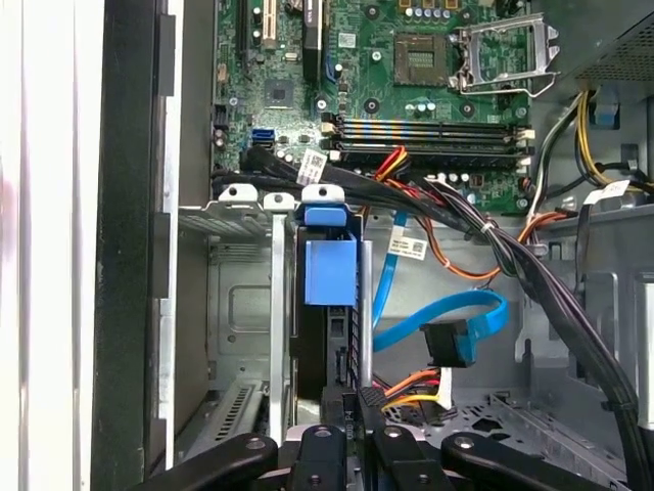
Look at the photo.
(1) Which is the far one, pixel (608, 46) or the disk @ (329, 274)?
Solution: pixel (608, 46)
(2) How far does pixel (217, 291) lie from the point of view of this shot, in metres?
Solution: approximately 0.313 metres
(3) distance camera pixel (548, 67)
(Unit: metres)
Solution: approximately 0.294 metres
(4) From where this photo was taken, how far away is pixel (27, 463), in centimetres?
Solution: approximately 30.7 centimetres
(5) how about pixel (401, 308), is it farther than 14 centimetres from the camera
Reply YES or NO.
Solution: YES
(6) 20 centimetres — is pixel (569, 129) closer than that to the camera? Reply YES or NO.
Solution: NO
